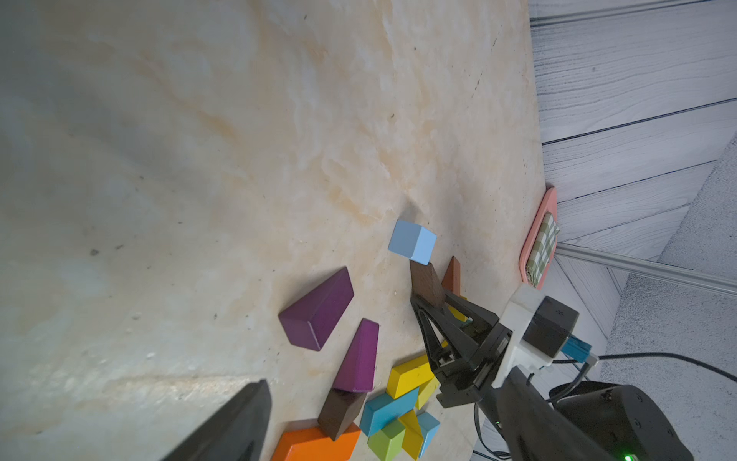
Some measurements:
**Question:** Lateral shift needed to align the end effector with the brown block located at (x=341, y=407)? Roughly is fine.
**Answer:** Left: 3 cm.

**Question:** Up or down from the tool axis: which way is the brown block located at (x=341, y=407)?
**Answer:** Down.

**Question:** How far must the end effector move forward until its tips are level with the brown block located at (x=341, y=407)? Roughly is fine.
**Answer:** 8 cm.

